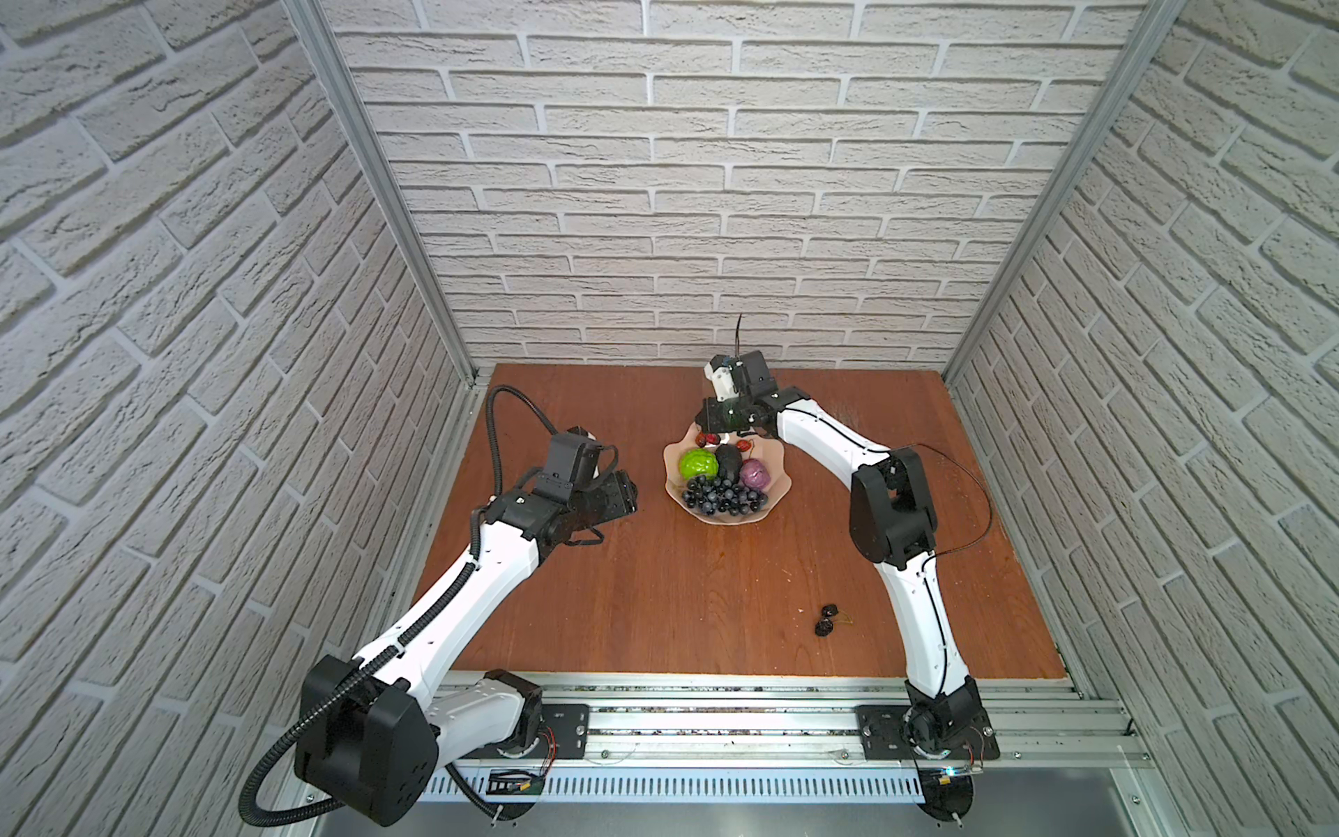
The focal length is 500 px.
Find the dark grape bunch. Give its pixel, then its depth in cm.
(711, 496), 91.9 cm
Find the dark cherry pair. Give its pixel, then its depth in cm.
(828, 612), 85.7 cm
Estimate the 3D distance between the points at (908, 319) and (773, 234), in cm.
40.2
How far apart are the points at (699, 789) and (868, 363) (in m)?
0.980
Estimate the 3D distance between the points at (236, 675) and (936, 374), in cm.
141.8
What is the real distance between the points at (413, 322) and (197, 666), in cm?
66.8
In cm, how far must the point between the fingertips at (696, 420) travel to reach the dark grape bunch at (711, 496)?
17.9
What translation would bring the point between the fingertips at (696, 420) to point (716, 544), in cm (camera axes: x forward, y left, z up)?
-7.6, -3.7, -23.4
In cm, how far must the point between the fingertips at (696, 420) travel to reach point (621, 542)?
28.1
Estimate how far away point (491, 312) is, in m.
1.146
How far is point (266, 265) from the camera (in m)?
0.654
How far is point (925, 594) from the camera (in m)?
0.640
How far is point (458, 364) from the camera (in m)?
1.228
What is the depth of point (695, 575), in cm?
91.8
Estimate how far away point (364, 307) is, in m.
0.866
